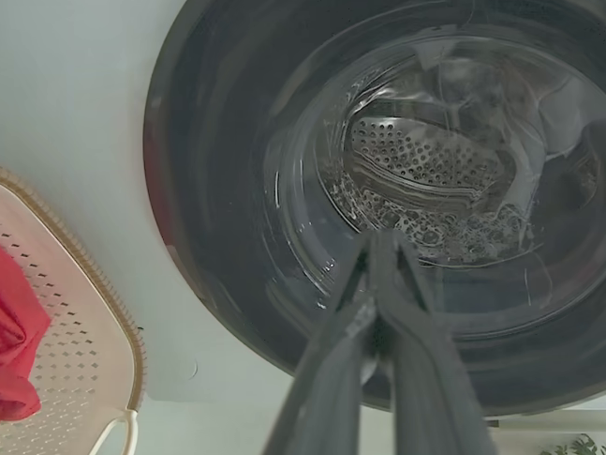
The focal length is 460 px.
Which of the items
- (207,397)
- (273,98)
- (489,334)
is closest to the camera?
(273,98)

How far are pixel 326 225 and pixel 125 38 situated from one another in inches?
8.41

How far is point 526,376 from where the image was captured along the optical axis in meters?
0.419

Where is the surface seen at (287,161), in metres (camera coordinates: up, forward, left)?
(0.053, 0.374, 0.011)

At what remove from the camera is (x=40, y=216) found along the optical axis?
41.0cm

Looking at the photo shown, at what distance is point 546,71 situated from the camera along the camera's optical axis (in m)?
0.279

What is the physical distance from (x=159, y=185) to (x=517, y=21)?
283mm

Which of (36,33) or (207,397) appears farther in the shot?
(207,397)

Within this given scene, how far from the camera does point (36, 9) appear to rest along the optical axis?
0.355 m

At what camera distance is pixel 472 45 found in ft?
0.947

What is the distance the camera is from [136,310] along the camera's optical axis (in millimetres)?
551

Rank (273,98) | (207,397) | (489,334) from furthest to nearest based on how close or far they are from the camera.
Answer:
(207,397) → (489,334) → (273,98)

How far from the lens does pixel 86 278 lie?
0.440m

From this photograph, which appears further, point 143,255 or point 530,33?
point 143,255

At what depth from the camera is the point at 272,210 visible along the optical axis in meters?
0.397

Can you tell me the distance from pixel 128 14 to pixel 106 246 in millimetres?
241

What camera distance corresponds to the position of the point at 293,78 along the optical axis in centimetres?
32.1

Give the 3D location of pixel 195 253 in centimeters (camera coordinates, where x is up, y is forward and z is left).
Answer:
(-2.3, 41.4, 9.1)

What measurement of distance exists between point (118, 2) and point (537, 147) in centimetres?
32.0

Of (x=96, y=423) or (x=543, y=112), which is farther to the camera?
(x=96, y=423)

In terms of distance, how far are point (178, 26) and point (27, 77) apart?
0.555ft

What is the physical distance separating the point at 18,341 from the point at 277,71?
0.297 metres

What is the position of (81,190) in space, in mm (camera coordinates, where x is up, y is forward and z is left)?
(34, 454, 202)
